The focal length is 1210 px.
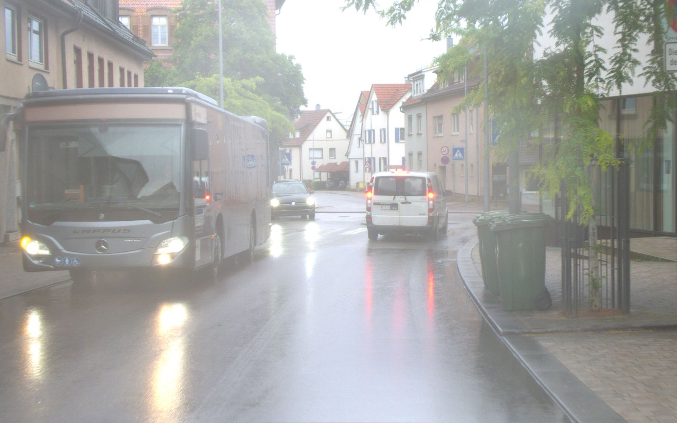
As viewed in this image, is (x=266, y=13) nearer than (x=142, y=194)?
No

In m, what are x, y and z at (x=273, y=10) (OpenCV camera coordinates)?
(-3.33, -10.41, 64.23)

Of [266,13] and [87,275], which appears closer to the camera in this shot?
[87,275]

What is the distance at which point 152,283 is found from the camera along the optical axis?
17183mm

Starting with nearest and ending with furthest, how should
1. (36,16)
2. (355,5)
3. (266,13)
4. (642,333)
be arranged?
(642,333) < (355,5) < (36,16) < (266,13)

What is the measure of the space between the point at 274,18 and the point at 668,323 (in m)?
53.3

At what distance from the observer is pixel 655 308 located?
13166mm

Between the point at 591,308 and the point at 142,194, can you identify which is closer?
the point at 591,308

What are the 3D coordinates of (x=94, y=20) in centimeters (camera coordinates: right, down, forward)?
(-701, -538, 3503)

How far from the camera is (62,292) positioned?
56.5ft

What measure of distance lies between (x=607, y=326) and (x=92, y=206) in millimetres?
7983

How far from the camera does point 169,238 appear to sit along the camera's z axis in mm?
17192

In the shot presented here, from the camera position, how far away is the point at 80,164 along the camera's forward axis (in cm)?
1721

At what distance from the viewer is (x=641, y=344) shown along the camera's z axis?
12353 millimetres

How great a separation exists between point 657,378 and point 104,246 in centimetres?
971

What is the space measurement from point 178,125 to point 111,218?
5.36ft

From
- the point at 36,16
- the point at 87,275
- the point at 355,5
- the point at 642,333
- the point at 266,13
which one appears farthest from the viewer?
the point at 266,13

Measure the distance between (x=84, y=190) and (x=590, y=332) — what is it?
31.6 ft

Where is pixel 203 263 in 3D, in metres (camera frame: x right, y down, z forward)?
(-1.91, 0.81, 17.36)

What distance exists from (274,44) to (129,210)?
4606 cm

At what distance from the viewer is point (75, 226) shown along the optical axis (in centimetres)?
1728

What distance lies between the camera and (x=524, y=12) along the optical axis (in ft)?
42.3

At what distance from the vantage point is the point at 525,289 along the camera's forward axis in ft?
45.4
